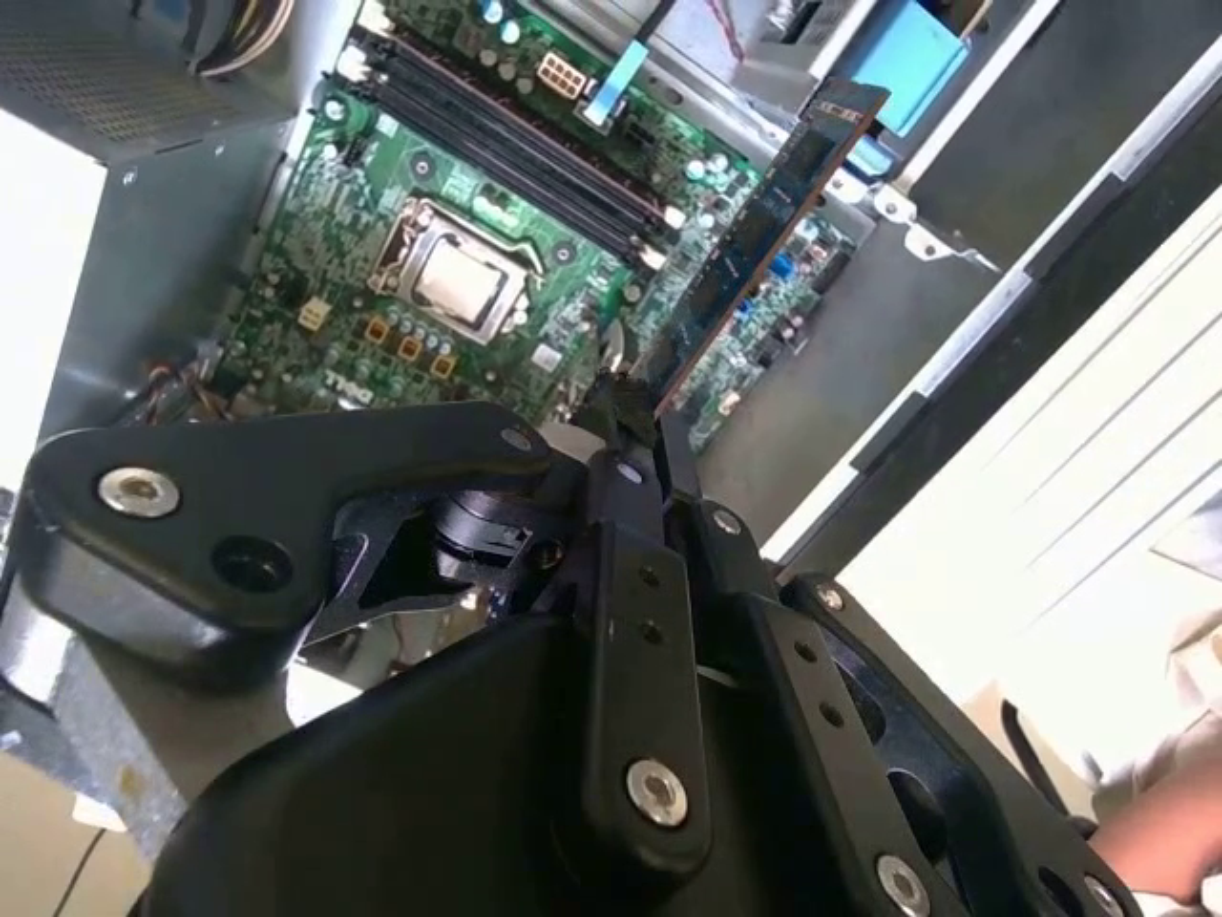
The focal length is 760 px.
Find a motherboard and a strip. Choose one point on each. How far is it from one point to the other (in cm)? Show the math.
Motherboard: pixel (346, 251), depth: about 36.5 cm
Strip: pixel (764, 218), depth: about 14.9 cm
Difference across the image: about 16.7 cm
Depth difference = 36.5 - 14.9 = 21.6 cm
Total distance = sqrt(difference across the image^2 + depth difference^2) = sqrt(16.7^2 + 21.6^2) = 27.3 cm
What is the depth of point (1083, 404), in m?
0.423
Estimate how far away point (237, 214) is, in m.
0.337
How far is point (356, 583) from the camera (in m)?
0.092
